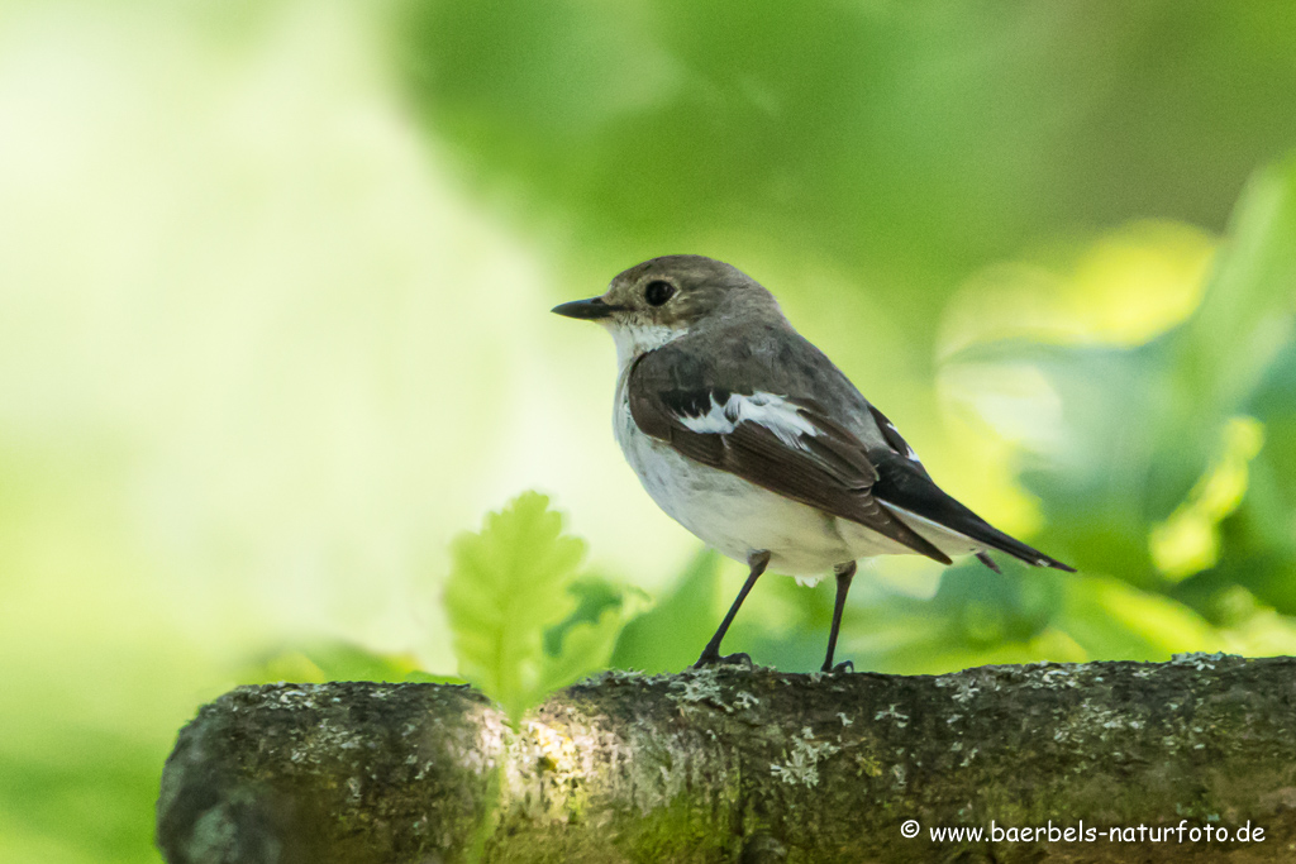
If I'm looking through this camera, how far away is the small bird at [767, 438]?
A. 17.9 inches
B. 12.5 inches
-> B. 12.5 inches
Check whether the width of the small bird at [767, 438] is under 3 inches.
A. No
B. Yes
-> B. Yes
